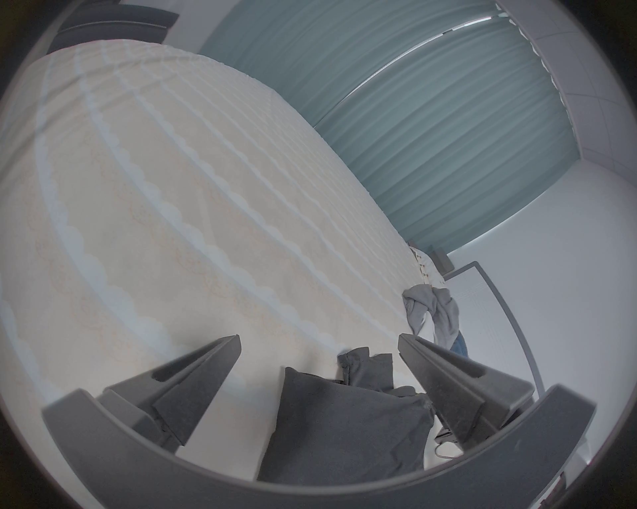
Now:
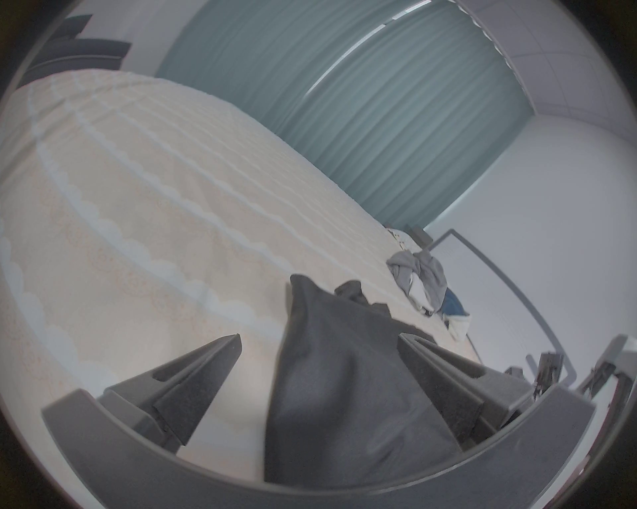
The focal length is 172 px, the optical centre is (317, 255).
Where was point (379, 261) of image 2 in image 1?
[396, 294]
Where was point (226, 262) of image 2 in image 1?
[222, 319]
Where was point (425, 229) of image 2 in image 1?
[449, 254]
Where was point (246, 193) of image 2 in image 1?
[264, 211]
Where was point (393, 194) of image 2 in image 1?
[424, 211]
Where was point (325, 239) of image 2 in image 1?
[344, 272]
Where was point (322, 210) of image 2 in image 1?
[348, 230]
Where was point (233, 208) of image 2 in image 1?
[243, 236]
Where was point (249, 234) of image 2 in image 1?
[256, 275]
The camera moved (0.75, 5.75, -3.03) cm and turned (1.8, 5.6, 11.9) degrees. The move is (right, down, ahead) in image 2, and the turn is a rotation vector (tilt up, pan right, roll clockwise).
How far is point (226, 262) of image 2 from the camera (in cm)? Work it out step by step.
In image 1: (222, 319)
Lens distortion: too large to triangulate
Depth by eye ≈ 13.2 cm
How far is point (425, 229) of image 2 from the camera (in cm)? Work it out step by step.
In image 1: (449, 254)
Lens distortion: too large to triangulate
Depth by eye ≈ 164.1 cm
